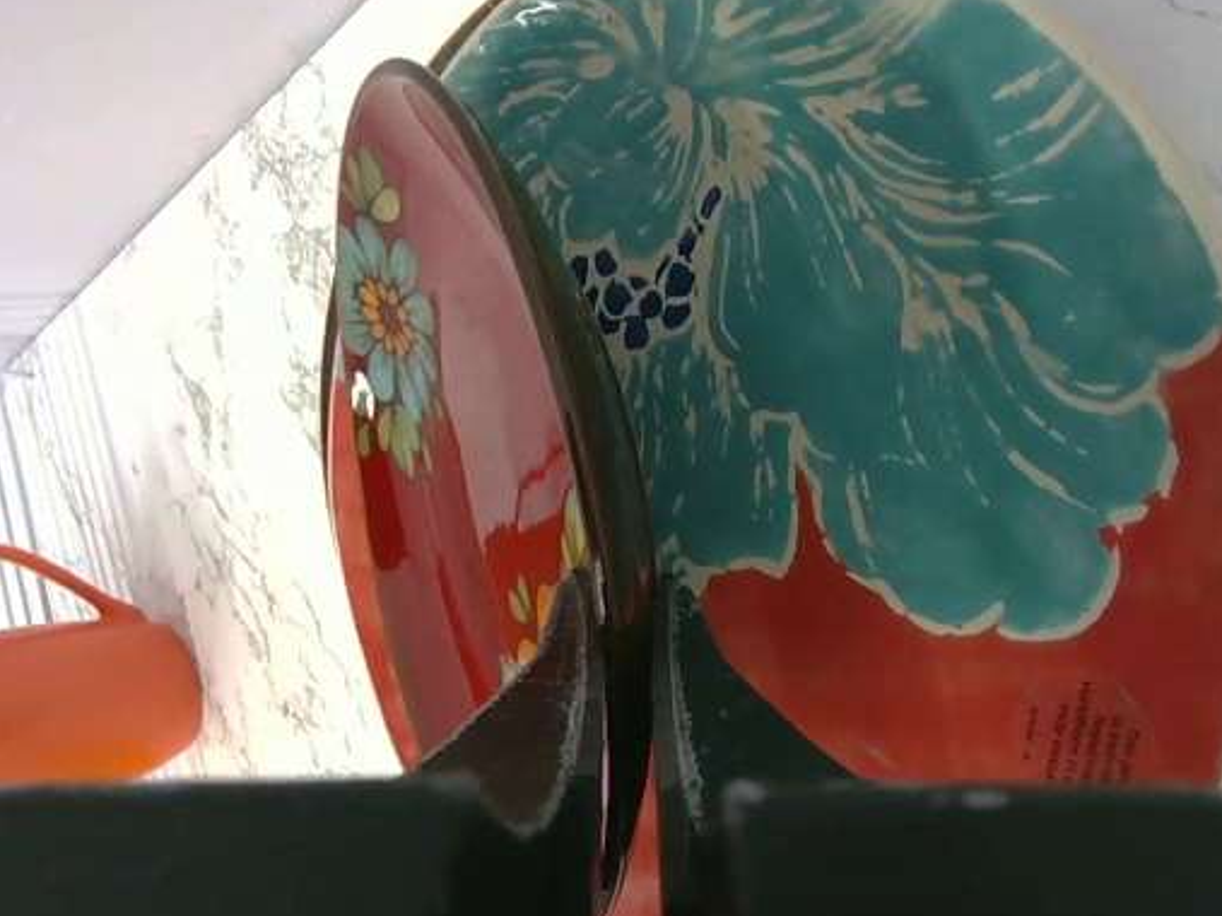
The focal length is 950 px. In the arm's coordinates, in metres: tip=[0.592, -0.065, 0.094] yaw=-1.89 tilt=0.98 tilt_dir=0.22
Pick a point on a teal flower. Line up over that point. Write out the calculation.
Teal flower: at (382, 312)
Going straight down, the gripper lands at: (770, 566)
Gap right in the image ≈ -0.090 m
Gap up in the image ≈ 0.053 m
Image right, in the arm's axes = (cos(yaw), sin(yaw)) = (cos(-1.89), sin(-1.89)) = (-0.314, -0.949)
Image up, in the arm's axes = (-sin(yaw), cos(yaw)) = (0.949, -0.314)
Move = gap right × image right + gap up × image up = -0.090 × (-0.314, -0.949) + 0.053 × (0.949, -0.314) = (0.079, 0.069) m
Target = tip + move = (0.592, -0.065) + (0.079, 0.069) = (0.671, 0.004) m
Distance to move = √(0.079² + 0.069²) = 0.105 m
Lined up before moving (within 0.02 m)? 0.105 ≥ 0.02, so no
